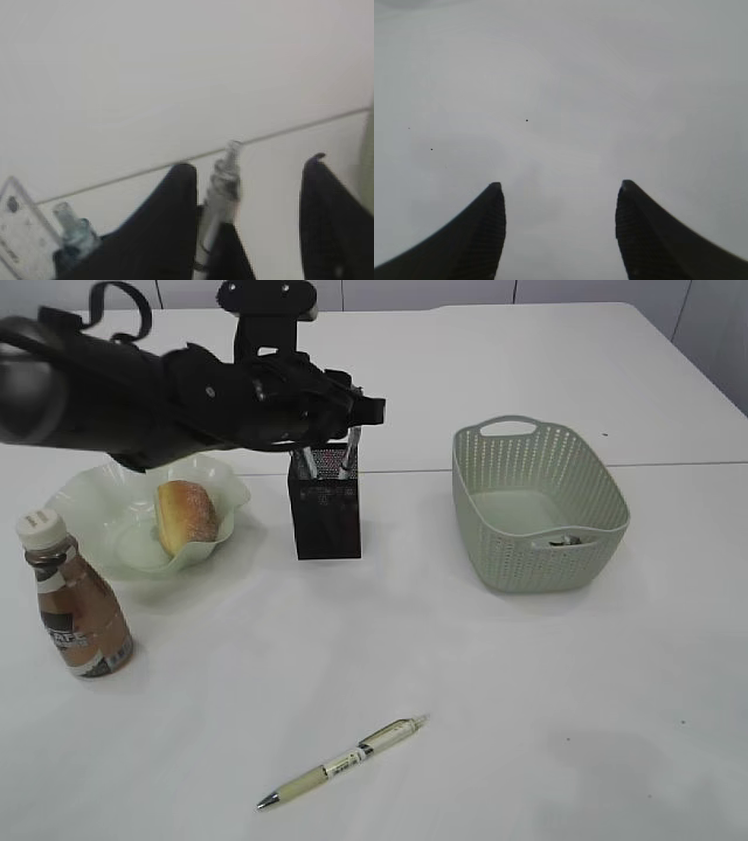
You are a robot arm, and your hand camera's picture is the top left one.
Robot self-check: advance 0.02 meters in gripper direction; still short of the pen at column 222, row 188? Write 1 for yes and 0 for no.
1
